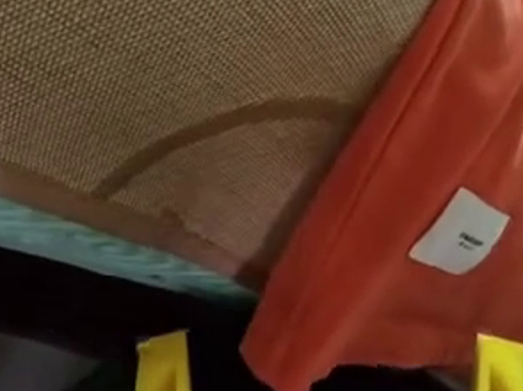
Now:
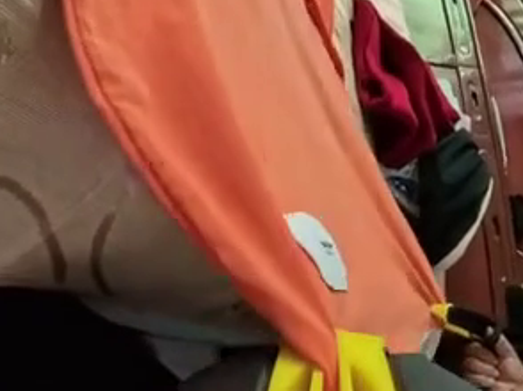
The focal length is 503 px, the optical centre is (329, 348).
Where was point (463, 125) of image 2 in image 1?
out of view
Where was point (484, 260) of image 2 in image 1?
out of view
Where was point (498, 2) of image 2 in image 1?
out of view
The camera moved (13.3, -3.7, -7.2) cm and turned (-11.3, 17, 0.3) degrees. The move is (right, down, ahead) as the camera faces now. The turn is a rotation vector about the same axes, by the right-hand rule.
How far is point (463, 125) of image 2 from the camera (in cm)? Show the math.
Match in image 1: out of view, so can't triangulate
Estimated depth: about 134.5 cm
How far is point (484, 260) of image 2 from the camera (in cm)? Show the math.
Match in image 1: out of view, so can't triangulate
Estimated depth: about 170.0 cm
